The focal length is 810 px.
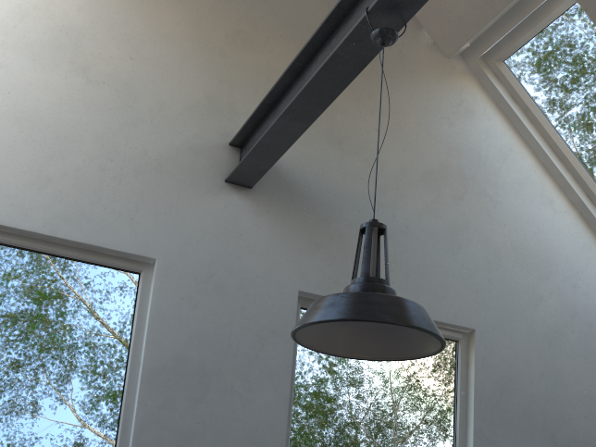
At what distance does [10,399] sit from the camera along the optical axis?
3.22 m

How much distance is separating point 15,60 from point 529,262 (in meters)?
2.78

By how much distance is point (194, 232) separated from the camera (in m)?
3.71

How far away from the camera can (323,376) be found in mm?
3811

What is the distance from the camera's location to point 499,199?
4.50 meters

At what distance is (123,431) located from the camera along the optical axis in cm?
332

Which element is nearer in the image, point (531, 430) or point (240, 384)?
point (240, 384)

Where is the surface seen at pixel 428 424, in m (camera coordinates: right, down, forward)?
(0.63, 0.99, 3.95)

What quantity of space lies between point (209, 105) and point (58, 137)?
2.48ft

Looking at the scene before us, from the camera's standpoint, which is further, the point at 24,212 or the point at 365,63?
the point at 24,212

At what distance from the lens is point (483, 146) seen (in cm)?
458

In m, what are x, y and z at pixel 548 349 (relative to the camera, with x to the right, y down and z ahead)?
(1.30, 0.66, 4.31)

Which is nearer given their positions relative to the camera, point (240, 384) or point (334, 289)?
point (240, 384)

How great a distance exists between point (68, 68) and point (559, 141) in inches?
105

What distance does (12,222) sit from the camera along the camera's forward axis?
133 inches

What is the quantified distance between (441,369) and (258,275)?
1.08m

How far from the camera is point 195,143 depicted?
386 cm

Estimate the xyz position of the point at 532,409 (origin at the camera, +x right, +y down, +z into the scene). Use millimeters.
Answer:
(1182, 947, 4137)

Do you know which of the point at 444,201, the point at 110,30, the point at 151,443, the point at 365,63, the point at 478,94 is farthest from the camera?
the point at 478,94

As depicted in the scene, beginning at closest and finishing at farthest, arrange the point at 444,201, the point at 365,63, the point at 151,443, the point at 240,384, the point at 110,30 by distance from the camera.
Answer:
the point at 365,63
the point at 151,443
the point at 240,384
the point at 110,30
the point at 444,201

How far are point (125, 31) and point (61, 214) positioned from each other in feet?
3.25

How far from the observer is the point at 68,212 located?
350 centimetres

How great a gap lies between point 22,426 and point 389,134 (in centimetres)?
236
